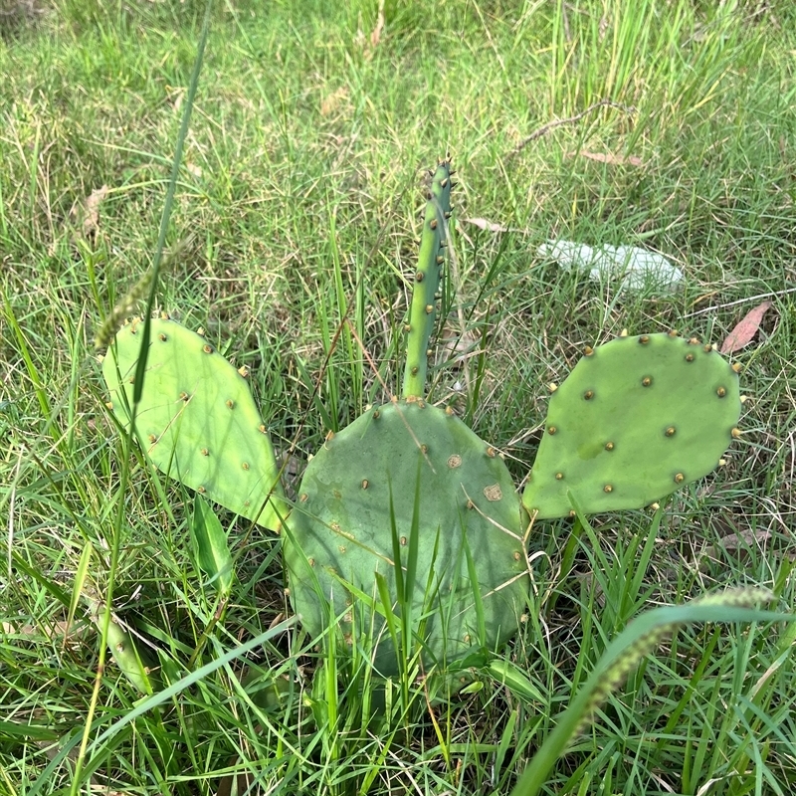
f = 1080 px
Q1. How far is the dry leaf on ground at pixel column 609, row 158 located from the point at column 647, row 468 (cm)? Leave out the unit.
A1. 53.5

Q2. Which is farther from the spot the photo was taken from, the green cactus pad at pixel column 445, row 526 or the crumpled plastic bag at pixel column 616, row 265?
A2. crumpled plastic bag

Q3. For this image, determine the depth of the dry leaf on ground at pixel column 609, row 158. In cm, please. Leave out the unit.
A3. 118.8

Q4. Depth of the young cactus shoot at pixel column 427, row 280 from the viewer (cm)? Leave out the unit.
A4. 75.5

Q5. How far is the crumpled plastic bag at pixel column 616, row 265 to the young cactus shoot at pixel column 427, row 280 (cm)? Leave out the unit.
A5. 37.9

